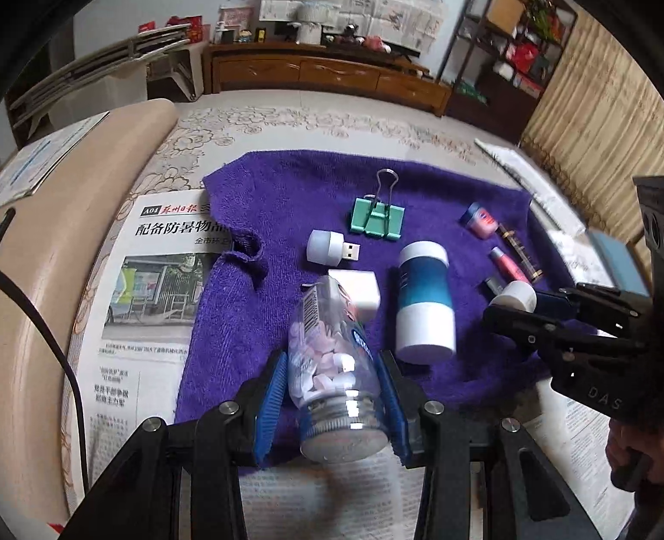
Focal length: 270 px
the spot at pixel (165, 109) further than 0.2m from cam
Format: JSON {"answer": true}
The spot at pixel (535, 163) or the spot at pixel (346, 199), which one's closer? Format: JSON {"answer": "spot at pixel (346, 199)"}
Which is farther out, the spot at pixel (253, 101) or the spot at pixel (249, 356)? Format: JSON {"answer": "spot at pixel (253, 101)"}
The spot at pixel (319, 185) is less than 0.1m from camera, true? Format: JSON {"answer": false}
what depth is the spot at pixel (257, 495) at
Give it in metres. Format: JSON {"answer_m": 0.098}
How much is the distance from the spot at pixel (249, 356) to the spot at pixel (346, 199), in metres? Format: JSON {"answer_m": 0.164}
